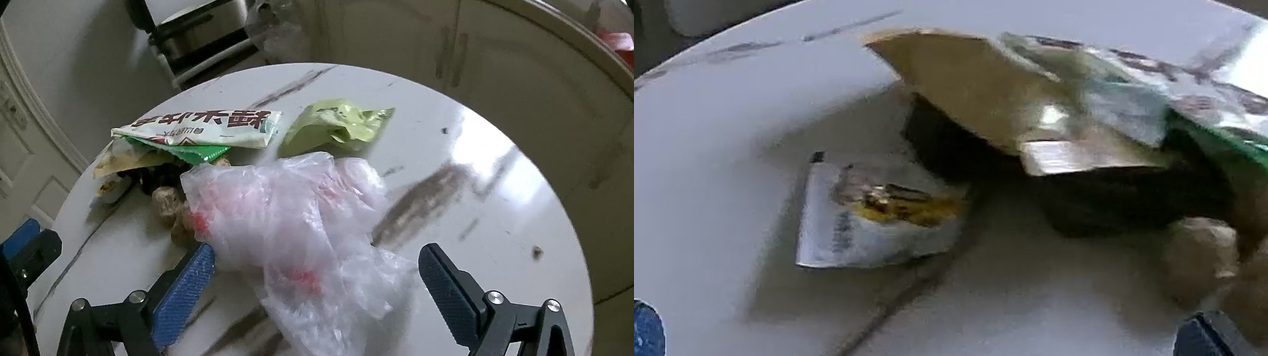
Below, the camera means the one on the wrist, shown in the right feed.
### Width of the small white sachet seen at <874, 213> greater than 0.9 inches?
Yes.

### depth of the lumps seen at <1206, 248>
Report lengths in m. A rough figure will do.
About 0.21 metres.

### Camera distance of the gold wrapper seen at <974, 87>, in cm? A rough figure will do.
About 22 centimetres.

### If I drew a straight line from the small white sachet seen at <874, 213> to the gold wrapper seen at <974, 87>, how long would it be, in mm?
About 55 millimetres.

